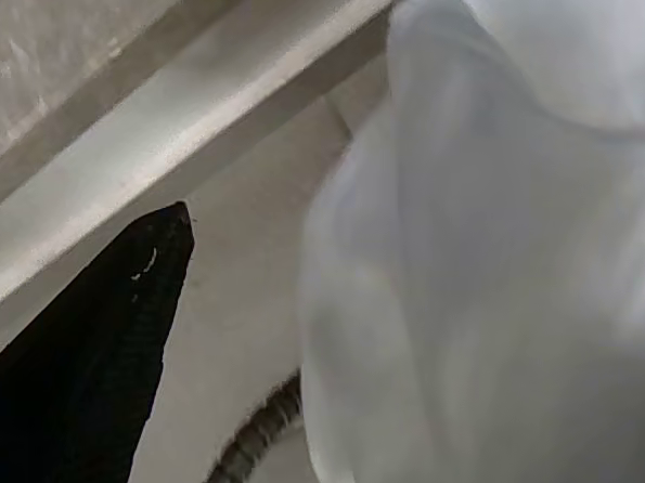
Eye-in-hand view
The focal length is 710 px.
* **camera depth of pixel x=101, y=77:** 38.2 cm
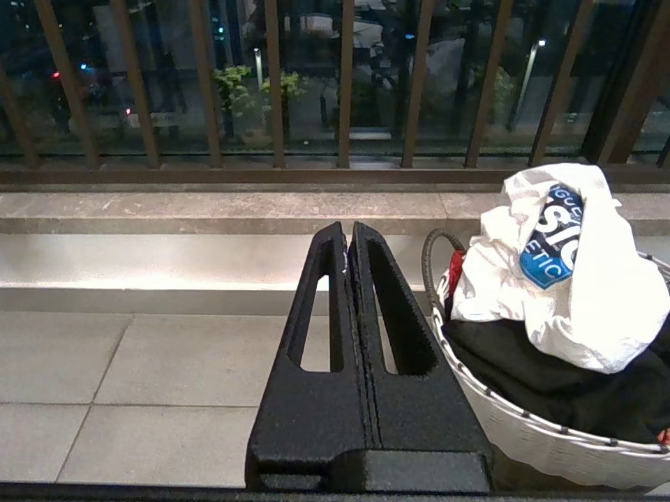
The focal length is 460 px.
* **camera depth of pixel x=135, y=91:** 81.3 cm
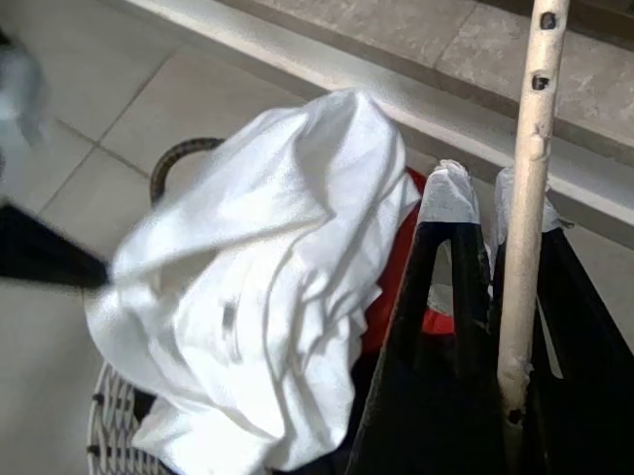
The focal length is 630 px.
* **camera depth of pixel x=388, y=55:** 66.9 cm
